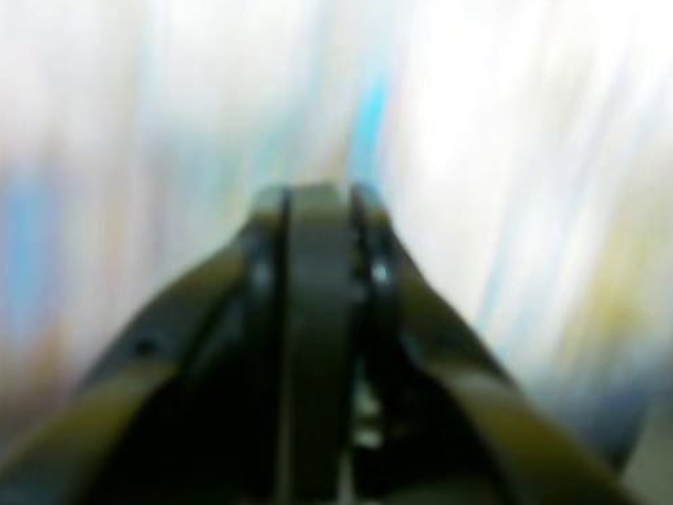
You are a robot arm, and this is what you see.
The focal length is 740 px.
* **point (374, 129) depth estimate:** 13.2 centimeters
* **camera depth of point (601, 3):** 14.2 centimeters
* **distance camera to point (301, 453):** 9.5 centimeters
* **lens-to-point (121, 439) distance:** 7.1 centimeters
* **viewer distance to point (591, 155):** 13.0 centimeters
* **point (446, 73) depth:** 13.6 centimeters
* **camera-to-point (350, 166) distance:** 12.9 centimeters
